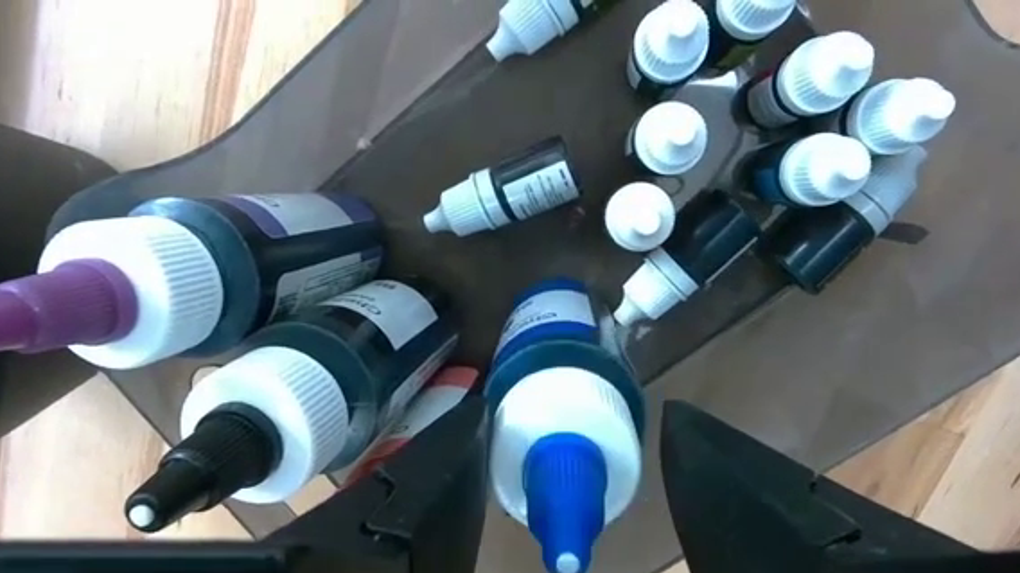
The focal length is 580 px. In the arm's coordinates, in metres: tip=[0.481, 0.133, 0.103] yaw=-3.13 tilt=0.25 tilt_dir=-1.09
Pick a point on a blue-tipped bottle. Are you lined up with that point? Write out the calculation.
Blue-tipped bottle: at (562, 423)
Spot straight below the gripper: (586, 430)
Error right in the image ≈ -0.004 m
Error up in the image ≈ 0.005 m
Image right, in the arm's axes = (cos(yaw), sin(yaw)) = (cos(-3.13), sin(-3.13)) = (-1.000, -0.012)
Image up, in the arm's axes = (-sin(yaw), cos(yaw)) = (0.012, -1.000)
Move = error right × image right + error up × image up = -0.004 × (-1.000, -0.012) + 0.005 × (0.012, -1.000) = (0.004, -0.005) m
New position = tip + move = (0.481, 0.133) + (0.004, -0.005) = (0.485, 0.128) m
Distance to move = √(0.004² + (-0.005)²) = 0.006 m
Lined up (within 0.02 m)? 0.006 < 0.02, so yes
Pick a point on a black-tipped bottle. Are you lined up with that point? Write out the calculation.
Black-tipped bottle: at (268, 417)
Spot straight below the gripper: (586, 430)
Error right in the image ≈ -0.057 m
Error up in the image ≈ 0.004 m
Image right, in the arm's axes = (cos(yaw), sin(yaw)) = (cos(-3.13), sin(-3.13)) = (-1.000, -0.012)
Image up, in the arm's axes = (-sin(yaw), cos(yaw)) = (0.012, -1.000)
Move = error right × image right + error up × image up = -0.057 × (-1.000, -0.012) + 0.004 × (0.012, -1.000) = (0.057, -0.003) m
New position = tip + move = (0.481, 0.133) + (0.057, -0.003) = (0.538, 0.130) m
Distance to move = √(0.057² + (-0.003)²) = 0.057 m
Lined up (within 0.02 m)? 0.057 ≥ 0.02, so no
